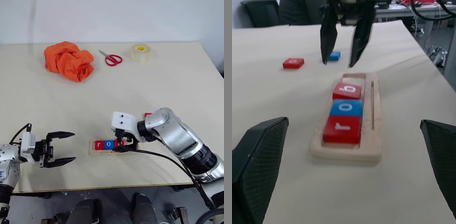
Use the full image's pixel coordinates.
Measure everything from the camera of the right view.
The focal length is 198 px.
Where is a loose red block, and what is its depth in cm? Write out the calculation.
Location: (293, 62)
Endpoints: (282, 63), (304, 63)
Apparent size = 304 - 282 = 22 px
True size ≈ 3.6 cm
Depth = focal length × true size / apparent size = 198 × 3.6 / 22 = 32.4 cm
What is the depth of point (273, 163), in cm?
7.9
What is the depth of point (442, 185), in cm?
8.1
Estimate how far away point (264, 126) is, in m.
0.079
